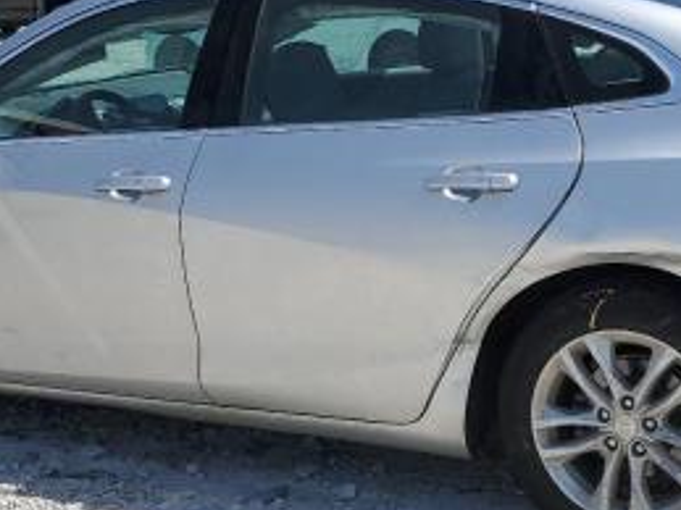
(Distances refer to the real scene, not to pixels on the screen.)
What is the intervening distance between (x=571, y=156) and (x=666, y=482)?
0.90 metres

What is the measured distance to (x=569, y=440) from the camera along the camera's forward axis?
3815 mm

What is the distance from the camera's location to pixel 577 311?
3668 millimetres

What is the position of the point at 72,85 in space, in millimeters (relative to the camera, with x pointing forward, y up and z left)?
(4737, 540, 853)

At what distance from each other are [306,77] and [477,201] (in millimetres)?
768

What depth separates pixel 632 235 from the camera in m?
3.51

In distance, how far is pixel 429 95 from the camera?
3994 millimetres

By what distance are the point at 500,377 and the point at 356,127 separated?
2.65 feet

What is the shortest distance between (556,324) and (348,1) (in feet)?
3.88

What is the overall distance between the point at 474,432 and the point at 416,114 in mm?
894

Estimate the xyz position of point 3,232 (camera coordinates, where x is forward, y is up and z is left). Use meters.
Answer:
(4.67, 0.07, 1.06)

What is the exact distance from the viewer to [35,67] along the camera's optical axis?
4.77 metres

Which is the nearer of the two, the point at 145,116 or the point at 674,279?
the point at 674,279

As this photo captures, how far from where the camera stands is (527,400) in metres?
3.80

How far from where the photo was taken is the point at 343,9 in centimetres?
424

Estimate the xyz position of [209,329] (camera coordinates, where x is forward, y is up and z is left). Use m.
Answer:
(4.29, -0.22, 0.39)

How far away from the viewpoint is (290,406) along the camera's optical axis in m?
4.23

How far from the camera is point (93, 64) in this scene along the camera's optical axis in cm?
470

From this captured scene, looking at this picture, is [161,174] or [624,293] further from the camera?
[161,174]

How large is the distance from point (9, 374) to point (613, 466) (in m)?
2.12

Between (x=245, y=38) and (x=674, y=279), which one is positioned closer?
(x=674, y=279)
